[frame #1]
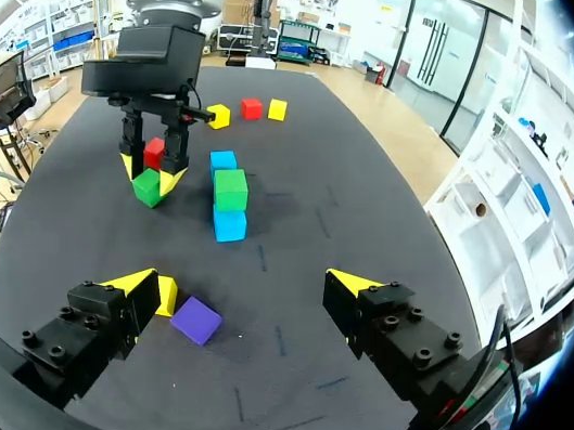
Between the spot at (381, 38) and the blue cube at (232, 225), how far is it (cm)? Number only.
502.9

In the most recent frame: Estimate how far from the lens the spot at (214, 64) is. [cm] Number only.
257.3

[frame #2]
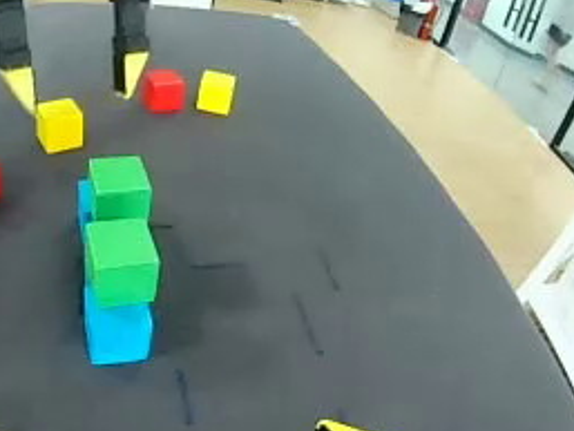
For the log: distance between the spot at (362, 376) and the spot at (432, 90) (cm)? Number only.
312.9

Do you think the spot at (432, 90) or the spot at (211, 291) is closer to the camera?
spot at (211, 291)

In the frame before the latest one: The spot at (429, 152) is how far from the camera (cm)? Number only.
226.0

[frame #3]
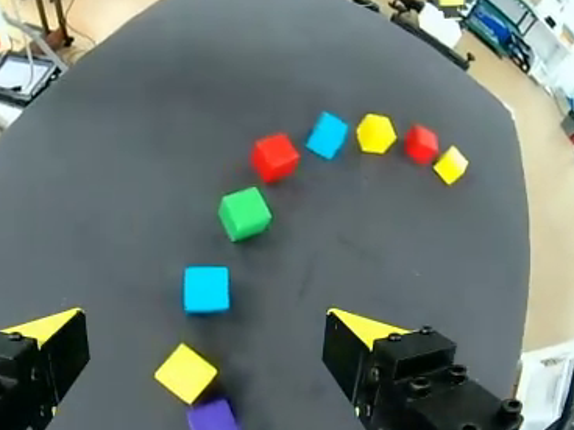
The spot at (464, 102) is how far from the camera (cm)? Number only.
51.1

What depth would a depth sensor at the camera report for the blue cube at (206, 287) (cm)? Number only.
22.3

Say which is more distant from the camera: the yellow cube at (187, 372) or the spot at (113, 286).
spot at (113, 286)

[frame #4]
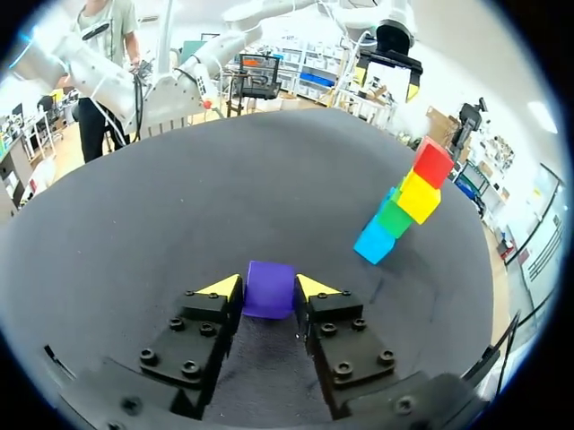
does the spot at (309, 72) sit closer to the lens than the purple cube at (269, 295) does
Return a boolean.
False

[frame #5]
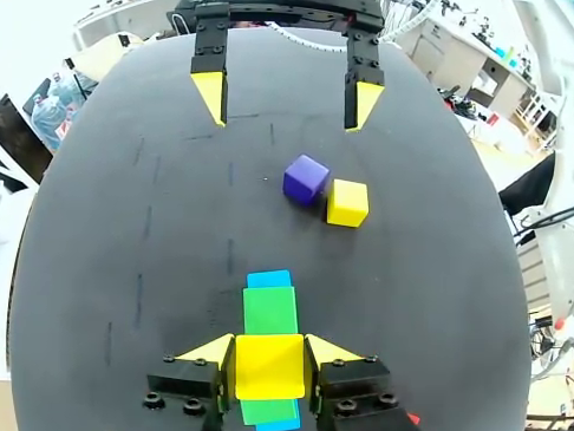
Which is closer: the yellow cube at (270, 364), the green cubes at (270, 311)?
yellow cube

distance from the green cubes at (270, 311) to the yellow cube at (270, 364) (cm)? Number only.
3.9

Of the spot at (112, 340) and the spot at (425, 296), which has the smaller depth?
spot at (112, 340)

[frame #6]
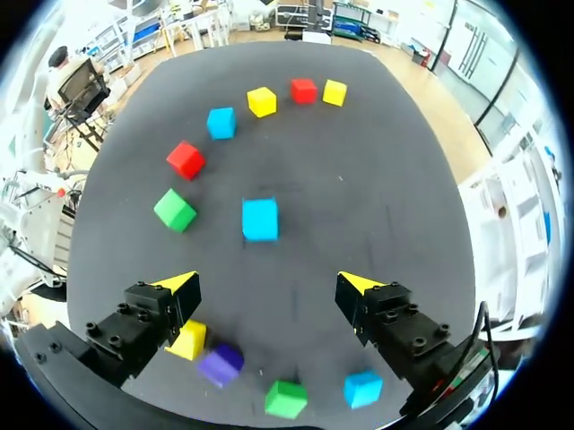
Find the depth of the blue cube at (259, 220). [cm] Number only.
16.4

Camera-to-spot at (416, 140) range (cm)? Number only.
24.0

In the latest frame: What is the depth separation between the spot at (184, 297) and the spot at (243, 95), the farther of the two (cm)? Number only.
19.1

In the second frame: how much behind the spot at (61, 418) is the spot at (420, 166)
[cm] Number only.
29.4

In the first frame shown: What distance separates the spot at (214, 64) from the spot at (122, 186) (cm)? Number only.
320.1

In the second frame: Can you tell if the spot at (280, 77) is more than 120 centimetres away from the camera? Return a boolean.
False

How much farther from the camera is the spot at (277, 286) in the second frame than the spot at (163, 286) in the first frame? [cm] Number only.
13.5

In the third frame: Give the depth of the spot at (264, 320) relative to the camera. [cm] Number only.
25.6

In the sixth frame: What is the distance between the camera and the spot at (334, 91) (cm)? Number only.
24.4

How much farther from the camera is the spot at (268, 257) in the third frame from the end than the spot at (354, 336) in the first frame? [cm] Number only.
7.4

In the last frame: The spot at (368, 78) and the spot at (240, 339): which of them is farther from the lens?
spot at (368, 78)

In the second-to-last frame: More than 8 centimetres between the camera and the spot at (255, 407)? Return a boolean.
True

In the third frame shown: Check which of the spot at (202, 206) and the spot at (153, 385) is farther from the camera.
spot at (202, 206)

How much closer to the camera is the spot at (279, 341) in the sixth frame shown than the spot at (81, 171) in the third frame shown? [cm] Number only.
10.1

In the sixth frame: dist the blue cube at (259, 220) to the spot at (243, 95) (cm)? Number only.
23.4

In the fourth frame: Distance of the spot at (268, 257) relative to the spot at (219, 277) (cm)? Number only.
4.3

